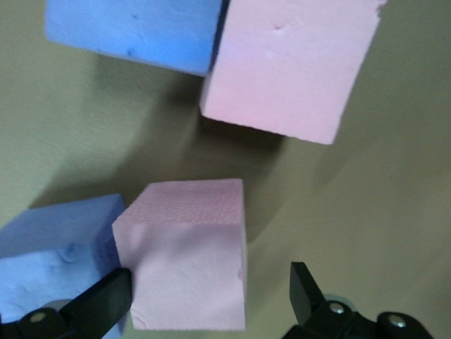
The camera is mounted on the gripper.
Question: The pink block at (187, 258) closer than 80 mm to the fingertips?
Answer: Yep

